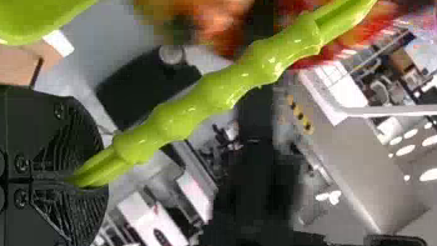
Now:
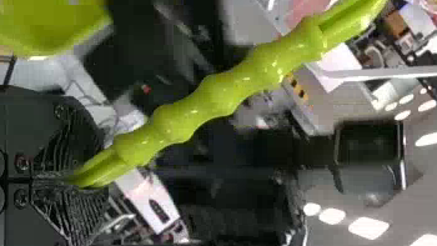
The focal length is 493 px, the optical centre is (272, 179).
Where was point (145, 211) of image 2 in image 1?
[149, 241]
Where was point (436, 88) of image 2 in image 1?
out of view
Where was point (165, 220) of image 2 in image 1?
out of view
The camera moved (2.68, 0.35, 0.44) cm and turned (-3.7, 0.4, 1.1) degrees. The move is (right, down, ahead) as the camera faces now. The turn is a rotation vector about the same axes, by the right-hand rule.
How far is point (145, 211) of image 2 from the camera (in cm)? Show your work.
Match in image 1: (149, 241)
Lens distortion: small
Without the rotation = (149, 241) rotated by (3.7, -0.4, -1.1) degrees = (147, 211)
Shift in x = 147 - 145 = 2 px, too small to triangulate
Depth ≈ 652.7 cm
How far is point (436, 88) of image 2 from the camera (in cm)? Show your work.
Match in image 1: out of view, so can't triangulate
Depth ≈ 480.2 cm
